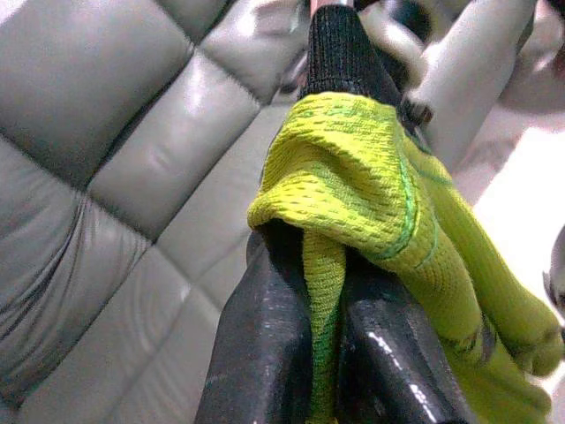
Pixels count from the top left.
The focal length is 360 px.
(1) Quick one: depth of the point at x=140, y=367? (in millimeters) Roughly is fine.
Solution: 749
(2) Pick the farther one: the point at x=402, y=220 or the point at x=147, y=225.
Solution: point at x=147, y=225
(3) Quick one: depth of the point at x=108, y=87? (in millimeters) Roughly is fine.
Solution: 935
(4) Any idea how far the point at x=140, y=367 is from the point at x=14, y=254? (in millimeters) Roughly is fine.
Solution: 422
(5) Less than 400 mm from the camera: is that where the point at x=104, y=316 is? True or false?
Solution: false
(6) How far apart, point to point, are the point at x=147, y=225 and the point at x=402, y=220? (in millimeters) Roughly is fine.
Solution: 1018
